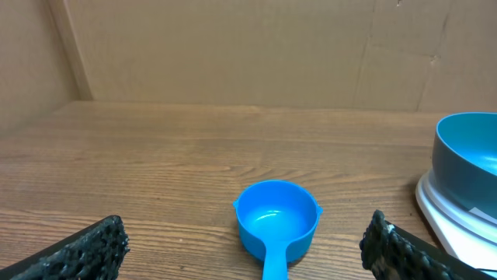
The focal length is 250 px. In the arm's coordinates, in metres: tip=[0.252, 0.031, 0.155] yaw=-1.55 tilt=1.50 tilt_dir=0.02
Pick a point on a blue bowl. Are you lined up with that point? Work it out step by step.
Blue bowl: at (278, 210)
Going straight down, the gripper lands: below the picture
Error right in the picture: about 0.036 m
Error up in the picture: about 0.158 m
Picture right, in the arm's axes = (cos(yaw), sin(yaw)) = (cos(-1.55), sin(-1.55)) = (0.021, -1.000)
Picture up, in the arm's axes = (-sin(yaw), cos(yaw)) = (1.000, 0.021)
Move = error right * picture right + error up * picture up = 0.036 * (0.021, -1.000) + 0.158 * (1.000, 0.021) = (0.159, -0.033) m
New position = tip + move = (0.252, 0.031) + (0.159, -0.033) = (0.411, -0.002) m
Length of the move = sqrt(0.159^2 + (-0.033)^2) = 0.162 m
Lined up (within 0.02 m)? 0.162 >= 0.02, so no
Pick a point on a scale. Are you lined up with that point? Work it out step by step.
Scale: at (464, 229)
Going straight down, the gripper lands: below the picture
Error right in the picture: about 0.231 m
Error up in the picture: about 0.118 m
Picture right, in the arm's axes = (cos(yaw), sin(yaw)) = (cos(-1.55), sin(-1.55)) = (0.021, -1.000)
Picture up, in the arm's axes = (-sin(yaw), cos(yaw)) = (1.000, 0.021)
Move = error right * picture right + error up * picture up = 0.231 * (0.021, -1.000) + 0.118 * (1.000, 0.021) = (0.123, -0.229) m
New position = tip + move = (0.252, 0.031) + (0.123, -0.229) = (0.375, -0.198) m
Length of the move = sqrt(0.123^2 + (-0.229)^2) = 0.260 m
Lined up (within 0.02 m)? 0.260 >= 0.02, so no
